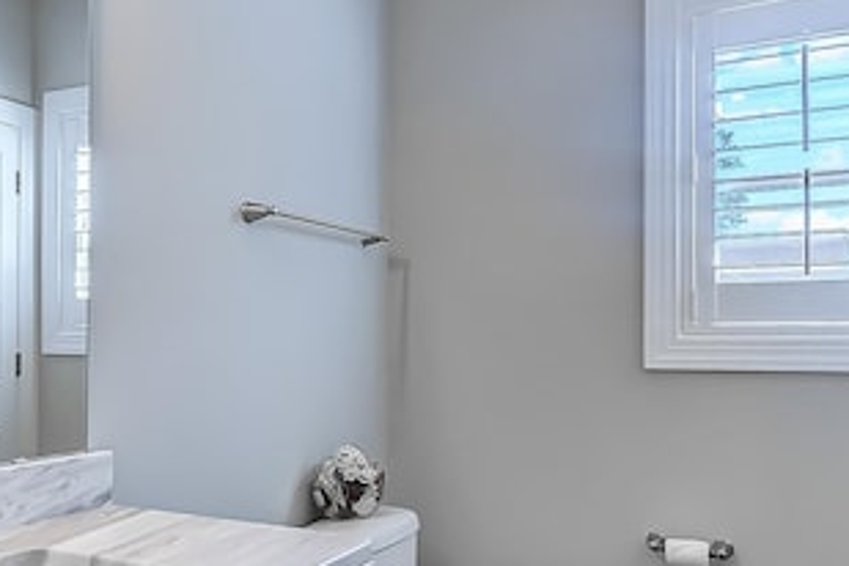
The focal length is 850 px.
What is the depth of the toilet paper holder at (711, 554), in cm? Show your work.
Edges: (645, 544), (735, 553)
Physical size: about 23.0 cm
Size in pixels = sqrt((735 - 645)^2 + (553 - 544)^2) = 90 px
Depth = focal length * physical size / size in pixels = 850 * 23.0 / 90 = 217.2 cm
